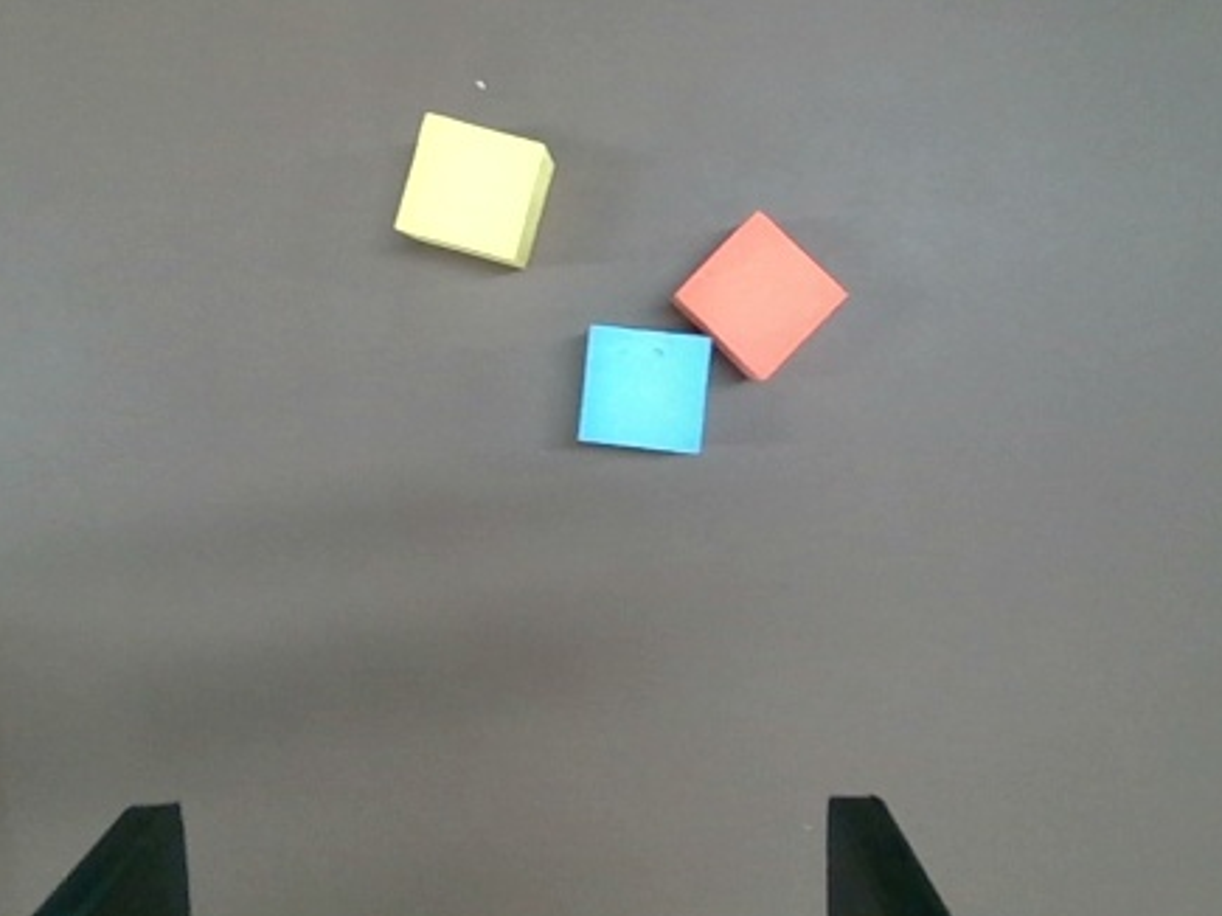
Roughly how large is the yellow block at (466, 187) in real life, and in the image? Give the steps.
True size ≈ 6.7 cm
Endpoints: (411, 173), (541, 208)
Size in pixels = √((541 − 411)² + (208 − 173)²) = 135 px
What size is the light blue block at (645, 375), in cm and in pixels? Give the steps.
True size ≈ 6.0 cm
Endpoints: (638, 449), (651, 329)
Size in pixels = √((651 − 638)² + (449 − 329)²) = 121 px
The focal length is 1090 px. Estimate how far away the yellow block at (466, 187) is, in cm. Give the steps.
Depth = focal length × true size / size in pixels = 1090 × 6.7 / 135 = 54.1 cm
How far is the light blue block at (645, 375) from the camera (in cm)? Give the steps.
Depth = focal length × true size / size in pixels = 1090 × 6.0 / 121 = 54.0 cm
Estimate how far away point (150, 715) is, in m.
0.630
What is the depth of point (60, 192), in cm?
61.6
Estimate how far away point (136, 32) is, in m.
0.609
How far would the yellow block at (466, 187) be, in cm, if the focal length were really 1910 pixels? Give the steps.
Depth = focal length × true size / size in pixels = 1910 × 6.7 / 135 = 94.8 cm
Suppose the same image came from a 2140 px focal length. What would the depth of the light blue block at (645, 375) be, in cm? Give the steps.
Depth = focal length × true size / size in pixels = 2140 × 6.0 / 121 = 106.1 cm
